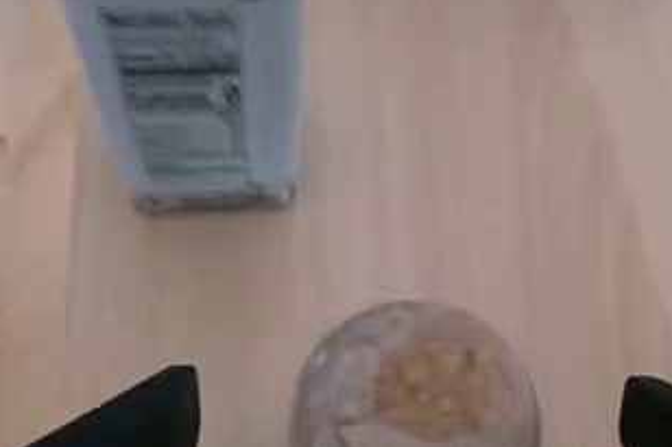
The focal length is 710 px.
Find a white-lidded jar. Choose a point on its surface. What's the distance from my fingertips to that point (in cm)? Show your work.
Where the fingertips would meet: pixel (416, 403), depth ≈ 10.9 cm
White-lidded jar: pixel (177, 46), depth ≈ 12.6 cm
Ahead = object depth - fingertip depth = 12.6 - 10.9 = 1.7 cm
Right of the fingertips ≈ -4.1 cm
Down from the fingertips ≈ -6.1 cm
Straight-line distance = √(ahead² + right² + down²) = √(1.7² + (-4.1)² + (-6.1)²) = 7.5 cm
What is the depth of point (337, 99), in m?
0.203
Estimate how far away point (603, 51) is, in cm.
22.0
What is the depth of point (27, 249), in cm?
33.7
